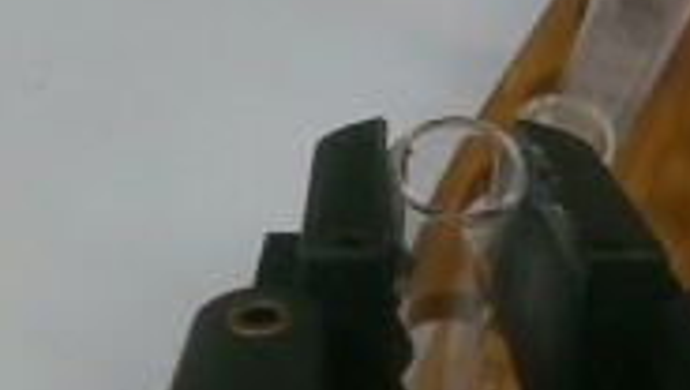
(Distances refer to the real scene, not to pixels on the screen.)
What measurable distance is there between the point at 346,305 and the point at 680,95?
0.109 metres

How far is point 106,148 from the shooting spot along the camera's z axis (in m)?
0.266

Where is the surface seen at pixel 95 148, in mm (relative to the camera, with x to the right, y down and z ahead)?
(-81, -15, 266)

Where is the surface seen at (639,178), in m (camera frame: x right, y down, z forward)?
(0.052, -0.003, 0.141)

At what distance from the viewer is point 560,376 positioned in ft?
0.258

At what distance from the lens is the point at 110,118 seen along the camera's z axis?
27.4cm

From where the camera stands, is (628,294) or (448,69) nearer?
(628,294)

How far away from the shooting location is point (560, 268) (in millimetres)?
77

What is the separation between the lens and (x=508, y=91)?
15.6 cm

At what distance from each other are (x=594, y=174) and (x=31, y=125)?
8.94 inches

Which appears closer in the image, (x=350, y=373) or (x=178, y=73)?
(x=350, y=373)

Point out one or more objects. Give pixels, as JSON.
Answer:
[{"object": "uncapped clear tube", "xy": [455, 264]}]

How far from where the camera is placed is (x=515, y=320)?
88mm

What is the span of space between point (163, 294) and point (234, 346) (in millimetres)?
168

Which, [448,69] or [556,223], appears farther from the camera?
[448,69]

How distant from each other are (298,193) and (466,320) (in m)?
0.167

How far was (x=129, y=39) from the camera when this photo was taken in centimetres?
30.1

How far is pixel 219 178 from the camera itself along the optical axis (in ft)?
0.842
